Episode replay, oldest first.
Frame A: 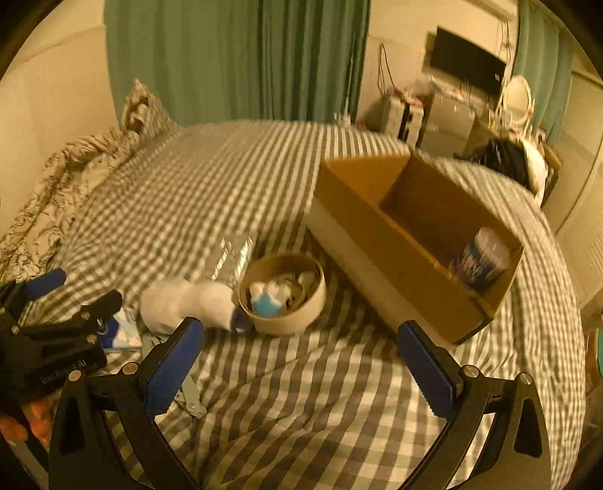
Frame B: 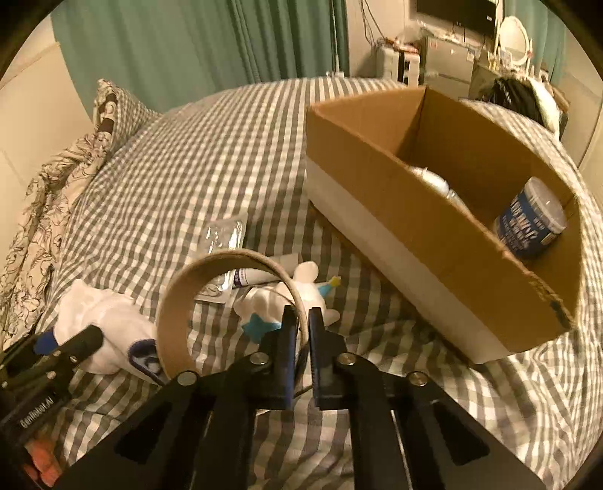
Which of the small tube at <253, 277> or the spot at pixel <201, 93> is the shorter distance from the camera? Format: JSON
{"estimate": "small tube at <253, 277>"}
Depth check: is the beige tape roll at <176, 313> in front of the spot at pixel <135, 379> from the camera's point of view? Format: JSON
{"estimate": true}
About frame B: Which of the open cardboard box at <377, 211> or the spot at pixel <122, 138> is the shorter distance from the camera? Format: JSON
{"estimate": "open cardboard box at <377, 211>"}
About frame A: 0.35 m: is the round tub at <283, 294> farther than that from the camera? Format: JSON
{"estimate": false}
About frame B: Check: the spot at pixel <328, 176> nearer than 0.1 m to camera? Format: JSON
{"estimate": false}
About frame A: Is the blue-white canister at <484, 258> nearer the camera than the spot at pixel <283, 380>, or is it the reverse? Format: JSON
{"estimate": "spot at pixel <283, 380>"}
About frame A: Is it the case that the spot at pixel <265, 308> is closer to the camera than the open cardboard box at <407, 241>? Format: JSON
{"estimate": false}
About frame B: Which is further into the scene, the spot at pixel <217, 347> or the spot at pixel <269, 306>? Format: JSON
{"estimate": "spot at pixel <217, 347>"}
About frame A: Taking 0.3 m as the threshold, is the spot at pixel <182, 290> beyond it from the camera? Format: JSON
{"estimate": false}
